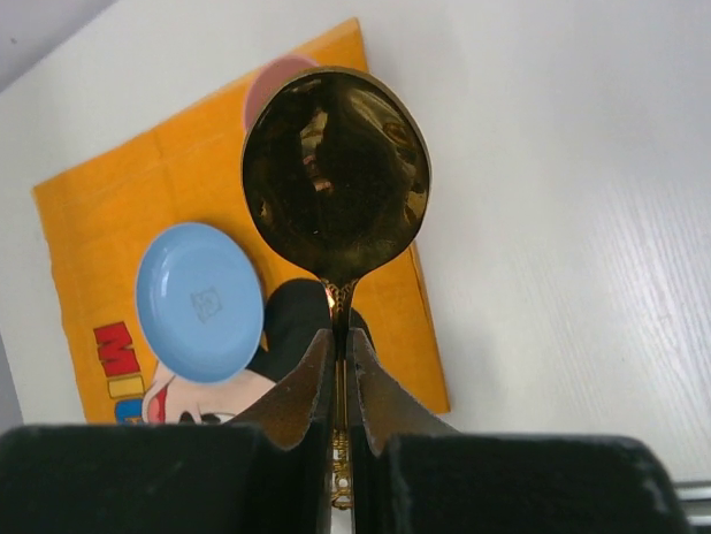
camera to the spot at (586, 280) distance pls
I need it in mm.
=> 401
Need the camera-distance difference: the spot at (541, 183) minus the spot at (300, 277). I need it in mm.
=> -103
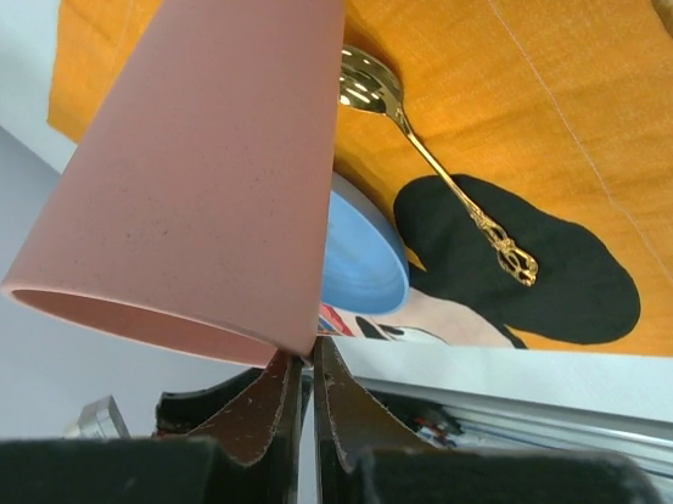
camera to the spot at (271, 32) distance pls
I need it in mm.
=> 147
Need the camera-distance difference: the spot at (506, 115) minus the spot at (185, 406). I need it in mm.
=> -219
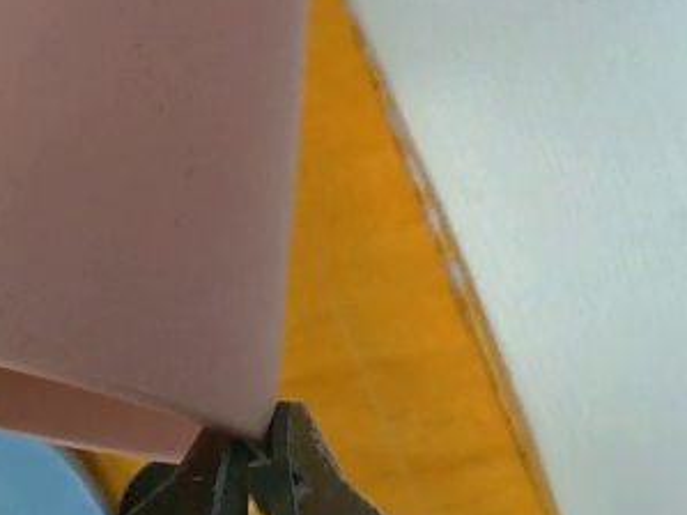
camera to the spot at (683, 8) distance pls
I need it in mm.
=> 290
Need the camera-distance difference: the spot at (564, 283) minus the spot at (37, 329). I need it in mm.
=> 224
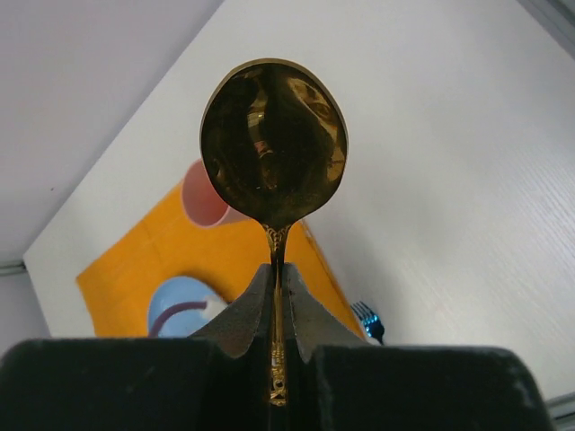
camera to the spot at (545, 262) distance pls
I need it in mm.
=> 371
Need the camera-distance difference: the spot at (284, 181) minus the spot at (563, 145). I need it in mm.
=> -243
